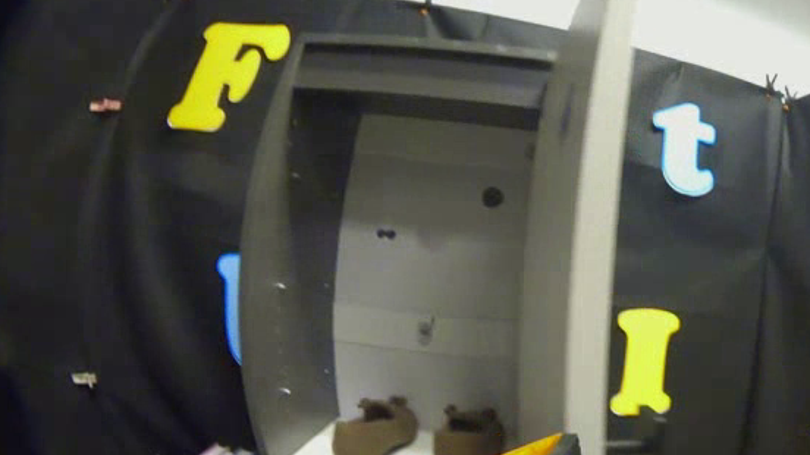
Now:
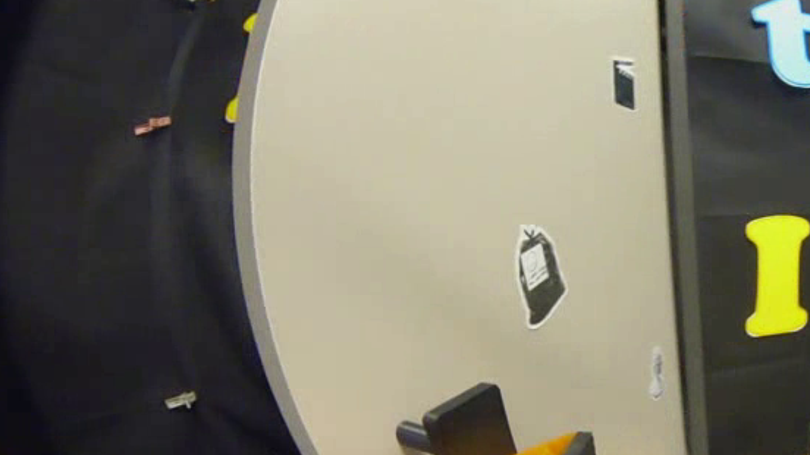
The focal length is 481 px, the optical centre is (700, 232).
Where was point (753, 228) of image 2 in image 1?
[625, 318]
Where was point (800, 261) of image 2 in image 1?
[667, 352]
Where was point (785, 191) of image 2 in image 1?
[660, 288]
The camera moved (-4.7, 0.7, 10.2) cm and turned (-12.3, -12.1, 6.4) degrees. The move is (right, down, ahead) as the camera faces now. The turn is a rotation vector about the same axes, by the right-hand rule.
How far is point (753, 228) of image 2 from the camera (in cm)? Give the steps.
Match in image 1: (625, 318)
Lens distortion: too large to triangulate
Estimated depth ≈ 114.1 cm
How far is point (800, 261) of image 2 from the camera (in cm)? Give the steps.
Match in image 1: (667, 352)
Lens distortion: too large to triangulate
Estimated depth ≈ 119.1 cm
